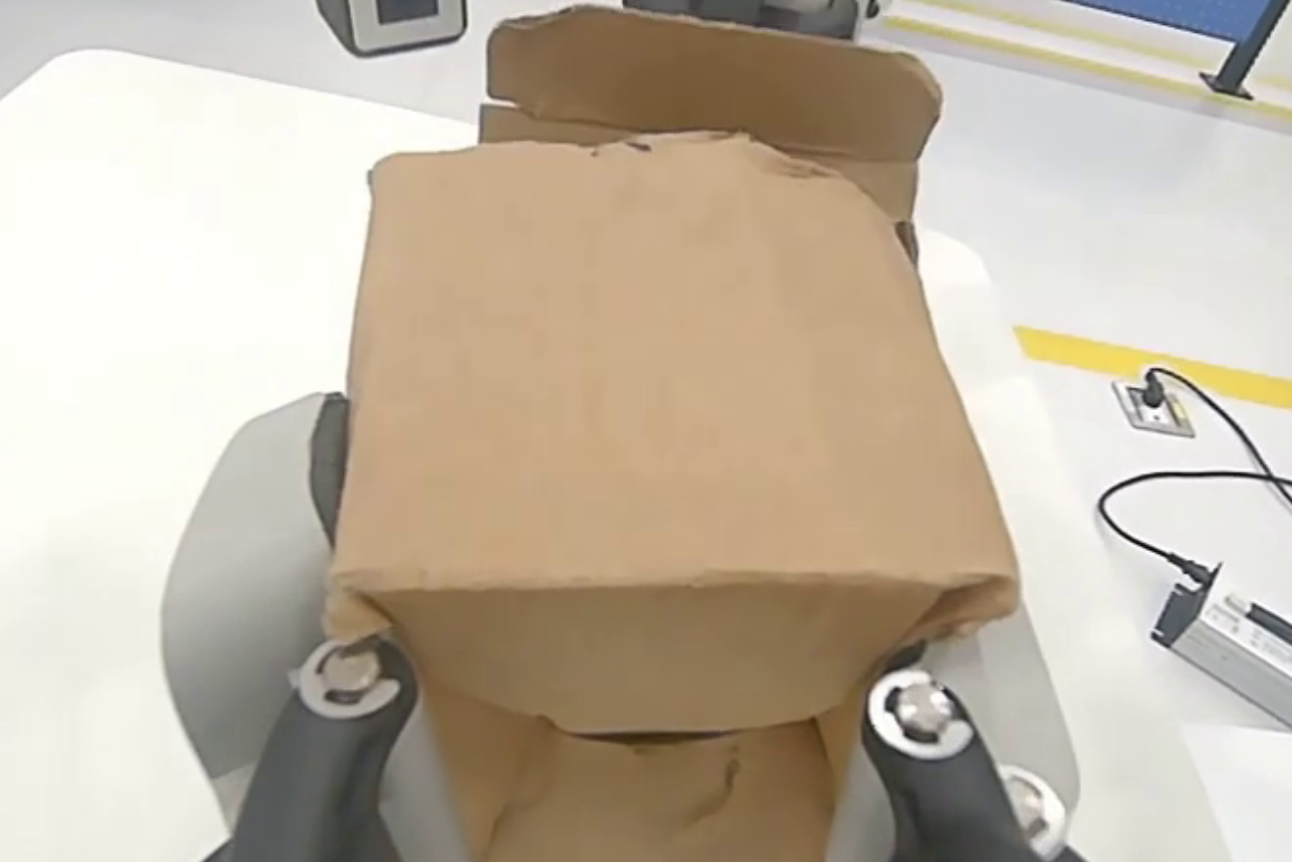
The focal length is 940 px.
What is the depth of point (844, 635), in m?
0.101
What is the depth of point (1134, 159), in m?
2.443
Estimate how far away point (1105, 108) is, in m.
2.675
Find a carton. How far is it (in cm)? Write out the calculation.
Location: (666, 467)
Opposite edges: (350, 441), (996, 498)
Size in the image = √((996 − 350)² + (498 − 441)²) = 649 px
Actual size ≈ 7.0 cm
Distance from the camera = focal length × actual size / size in the image = 940 × 7.0 / 649 = 10.1 cm
